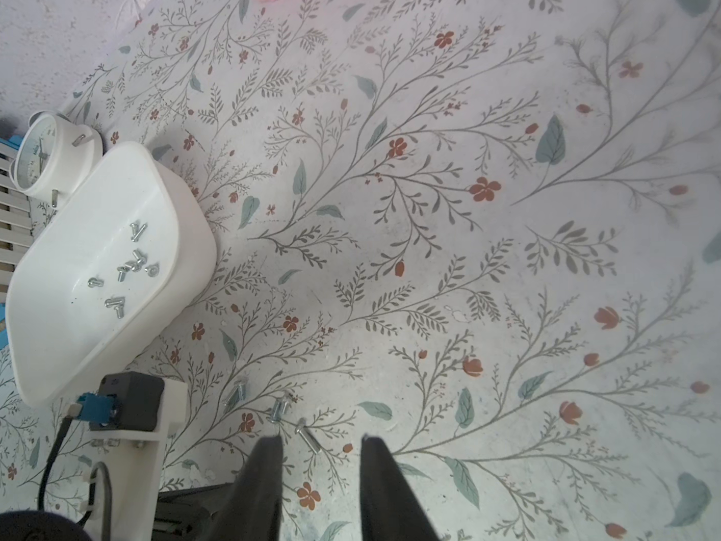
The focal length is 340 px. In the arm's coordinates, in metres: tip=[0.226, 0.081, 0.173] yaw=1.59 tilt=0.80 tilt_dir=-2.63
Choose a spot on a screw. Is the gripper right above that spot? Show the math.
Screw: at (304, 434)
Spot straight below the gripper: (424, 391)
Error right in the picture ≈ -0.093 m
Error up in the picture ≈ -0.035 m
Picture right, in the arm's axes = (cos(yaw), sin(yaw)) = (cos(1.59), sin(1.59)) = (-0.019, 1.000)
Picture up, in the arm's axes = (-sin(yaw), cos(yaw)) = (-1.000, -0.019)
Move = error right × picture right + error up × picture up = -0.093 × (-0.019, 1.000) + (-0.035) × (-1.000, -0.019) = (0.037, -0.092) m
Target = tip + move = (0.226, 0.081) + (0.037, -0.092) = (0.263, -0.011) m
Distance to move = √(0.037² + (-0.092)²) = 0.099 m
Lined up (within 0.02 m)? 0.099 ≥ 0.02, so no
